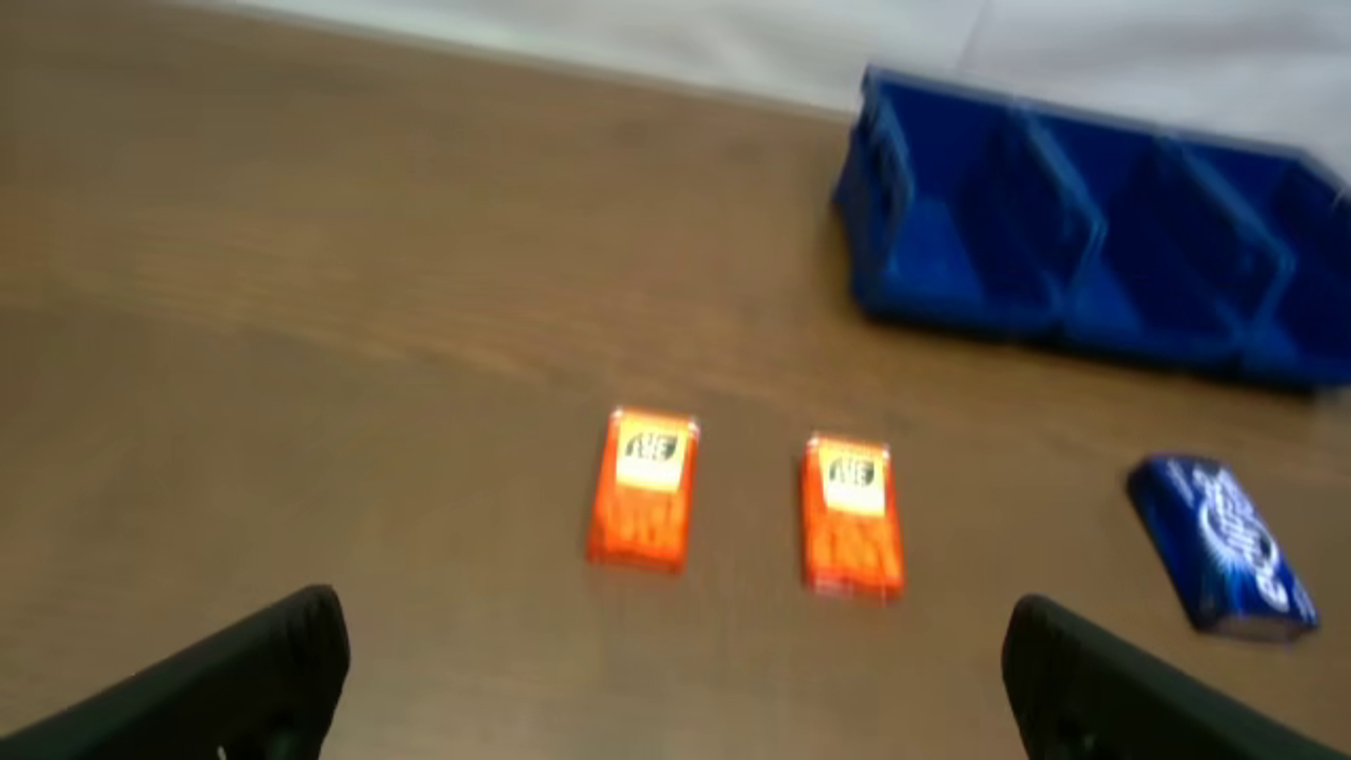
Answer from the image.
Can you tell whether the blue mint pack is broader than 3 centimetres?
A: Yes
B: No
A
What width must the gripper clear to close on the orange box at [640, 516]?
A: 4 centimetres
B: 10 centimetres
C: 6 centimetres
D: 2 centimetres
A
If you stretched a string from the orange box at [640, 516] straight to the blue mint pack at [1240, 590], how long would it be?
A: 13 centimetres
B: 24 centimetres
B
